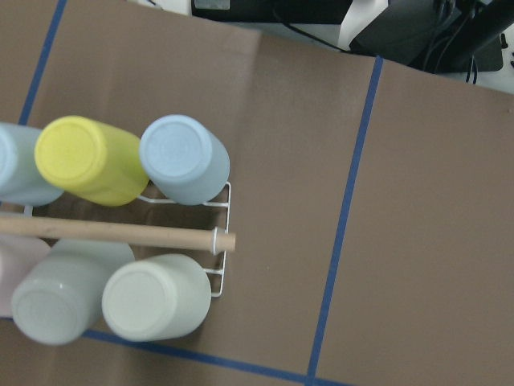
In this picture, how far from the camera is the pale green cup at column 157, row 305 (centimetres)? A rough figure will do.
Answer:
~27 centimetres
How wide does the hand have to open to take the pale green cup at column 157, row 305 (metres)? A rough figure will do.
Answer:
~0.06 metres
